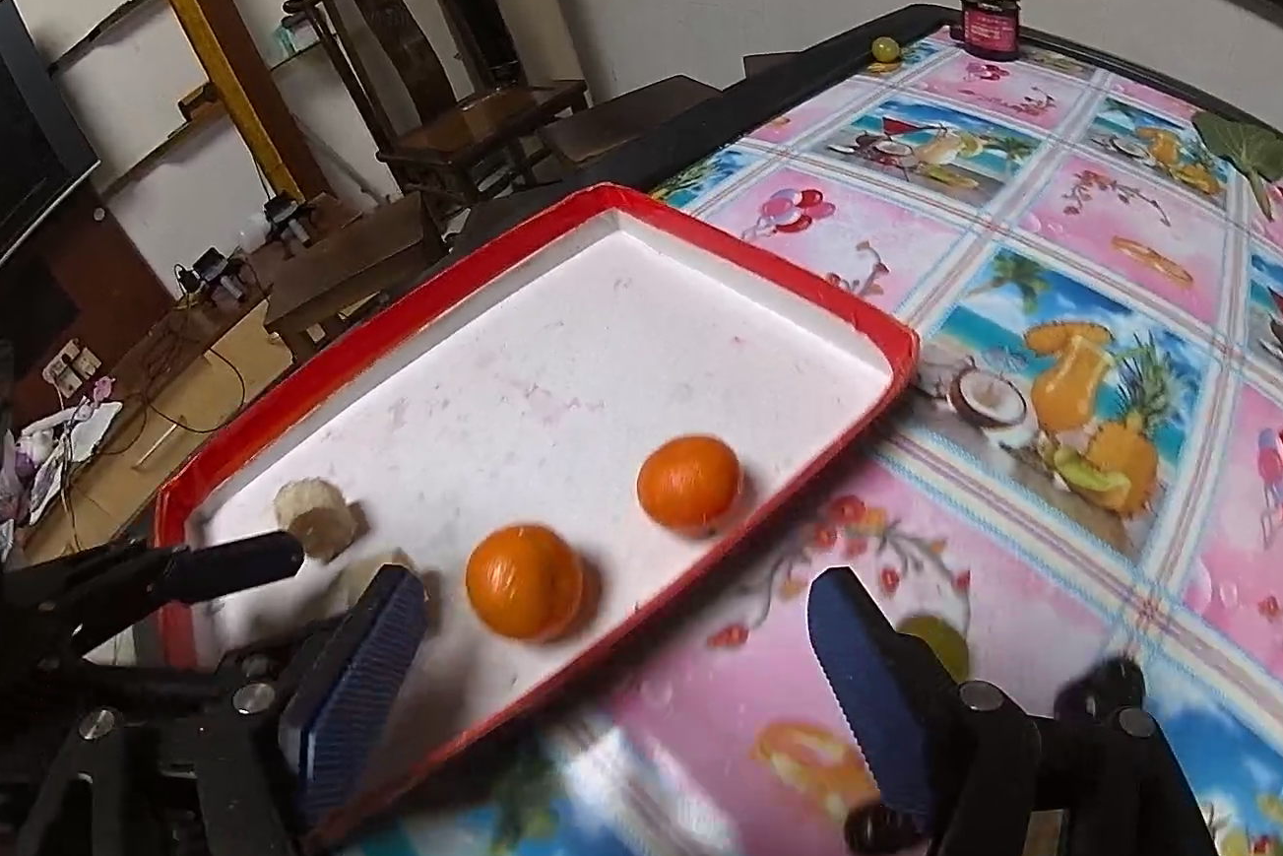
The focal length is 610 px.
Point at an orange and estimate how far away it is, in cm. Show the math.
Location: (523, 572)
Edges: (466, 582), (582, 582)
Apparent size = 582 - 466 = 116 px
Physical size ≈ 3.5 cm
Distance from the camera = focal length · physical size / apparent size = 610 · 3.5 / 116 = 18.4 cm
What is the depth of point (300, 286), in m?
1.10
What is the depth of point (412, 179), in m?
1.46
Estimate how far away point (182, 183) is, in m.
1.47
